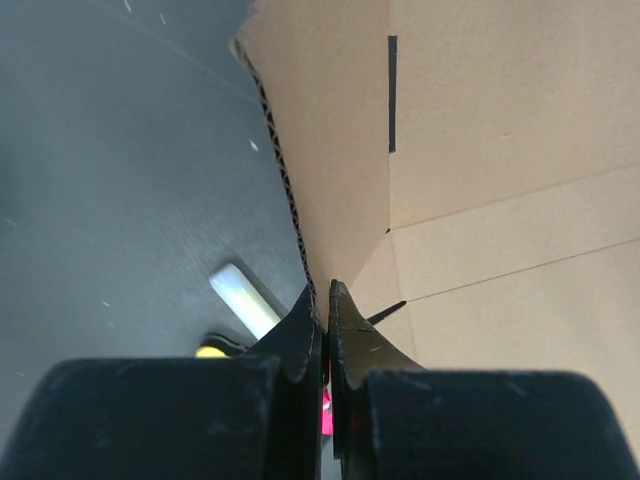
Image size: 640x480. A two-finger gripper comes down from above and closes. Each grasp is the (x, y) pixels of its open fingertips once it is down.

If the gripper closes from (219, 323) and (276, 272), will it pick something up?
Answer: Yes

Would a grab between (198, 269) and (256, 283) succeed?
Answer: No

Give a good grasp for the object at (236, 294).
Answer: [[220, 310], [268, 280]]

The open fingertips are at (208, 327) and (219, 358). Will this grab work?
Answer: Yes

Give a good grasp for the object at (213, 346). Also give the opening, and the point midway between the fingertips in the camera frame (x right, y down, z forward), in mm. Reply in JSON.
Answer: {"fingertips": [[213, 327], [219, 358]], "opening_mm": 30, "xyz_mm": [-85, 80, 306]}

